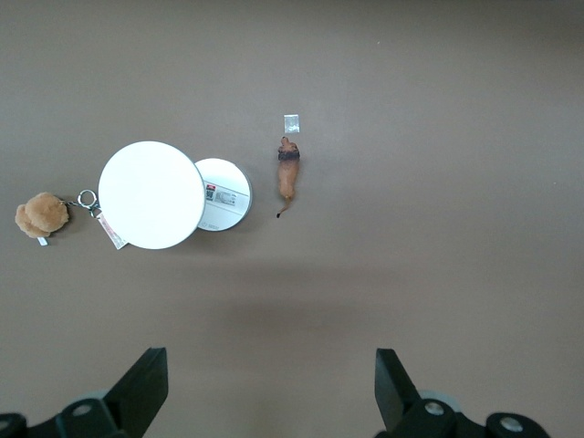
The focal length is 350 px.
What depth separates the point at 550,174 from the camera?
23.66 inches

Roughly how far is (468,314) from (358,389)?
0.240 metres

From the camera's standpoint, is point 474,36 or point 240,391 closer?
point 474,36

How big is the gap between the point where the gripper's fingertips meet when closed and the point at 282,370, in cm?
51.5

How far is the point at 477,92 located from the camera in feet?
1.920

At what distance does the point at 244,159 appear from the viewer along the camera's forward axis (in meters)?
0.595

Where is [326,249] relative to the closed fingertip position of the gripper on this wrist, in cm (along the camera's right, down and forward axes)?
(6.4, -1.6, 44.9)

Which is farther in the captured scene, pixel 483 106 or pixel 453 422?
pixel 483 106

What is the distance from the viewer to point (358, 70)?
580 millimetres

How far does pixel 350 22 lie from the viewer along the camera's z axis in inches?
22.49

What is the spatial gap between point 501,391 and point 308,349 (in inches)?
14.32

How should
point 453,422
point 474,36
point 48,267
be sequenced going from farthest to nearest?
point 48,267, point 474,36, point 453,422

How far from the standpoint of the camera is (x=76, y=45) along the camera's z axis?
1.877 feet

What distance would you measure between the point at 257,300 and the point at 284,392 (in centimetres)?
18.0

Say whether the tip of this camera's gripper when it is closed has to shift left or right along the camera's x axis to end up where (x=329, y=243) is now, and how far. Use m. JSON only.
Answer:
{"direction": "right", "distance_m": 0.071}

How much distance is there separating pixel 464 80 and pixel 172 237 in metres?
0.523

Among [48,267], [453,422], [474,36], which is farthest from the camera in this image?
[48,267]

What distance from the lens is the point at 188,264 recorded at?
614 millimetres

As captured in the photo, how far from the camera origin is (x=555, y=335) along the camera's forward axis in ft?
2.077

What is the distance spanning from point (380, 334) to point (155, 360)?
1.817 ft

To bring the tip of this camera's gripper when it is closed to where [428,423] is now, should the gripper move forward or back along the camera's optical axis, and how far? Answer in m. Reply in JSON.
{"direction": "back", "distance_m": 0.067}

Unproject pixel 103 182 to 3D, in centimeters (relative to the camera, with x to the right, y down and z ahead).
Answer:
(-20.6, -4.3, 37.9)

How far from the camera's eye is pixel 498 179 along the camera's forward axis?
0.601 m

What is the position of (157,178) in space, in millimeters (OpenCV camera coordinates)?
(-147, -48, 378)

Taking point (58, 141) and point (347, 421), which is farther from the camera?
point (347, 421)

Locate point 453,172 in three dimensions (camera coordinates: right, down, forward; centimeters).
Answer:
(26.9, -8.5, 60.0)

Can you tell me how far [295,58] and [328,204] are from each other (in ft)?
0.807
